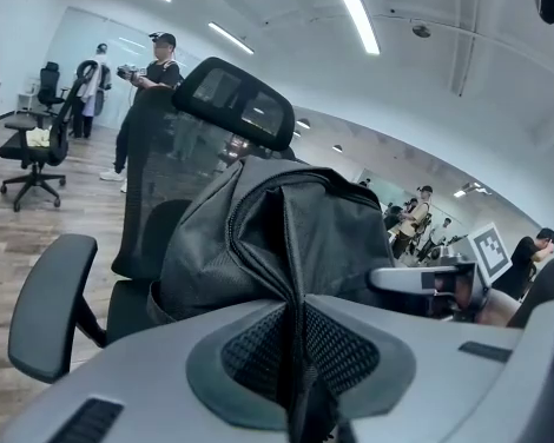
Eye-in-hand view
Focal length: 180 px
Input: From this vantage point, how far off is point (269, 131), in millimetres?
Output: About 525 millimetres
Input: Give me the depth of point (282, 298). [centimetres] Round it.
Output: About 10 centimetres
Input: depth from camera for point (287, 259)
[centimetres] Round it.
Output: About 11 centimetres
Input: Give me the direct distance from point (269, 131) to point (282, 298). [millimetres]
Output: About 539 millimetres
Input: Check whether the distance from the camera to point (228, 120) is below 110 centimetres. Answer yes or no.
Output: Yes
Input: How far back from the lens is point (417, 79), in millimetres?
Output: About 1910 millimetres
